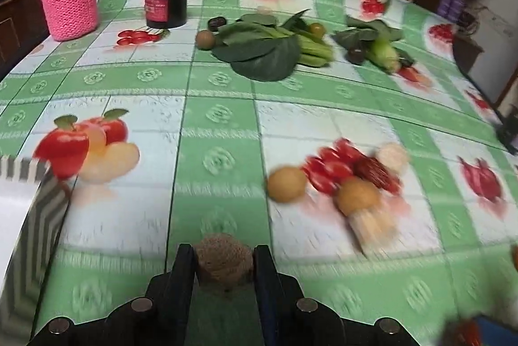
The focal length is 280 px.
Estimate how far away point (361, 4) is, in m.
0.382
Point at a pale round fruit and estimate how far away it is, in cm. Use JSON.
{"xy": [286, 181], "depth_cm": 15.6}
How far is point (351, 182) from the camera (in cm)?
15.6
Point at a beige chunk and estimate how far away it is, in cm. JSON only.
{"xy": [393, 155], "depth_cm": 17.7}
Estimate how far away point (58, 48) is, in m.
0.289
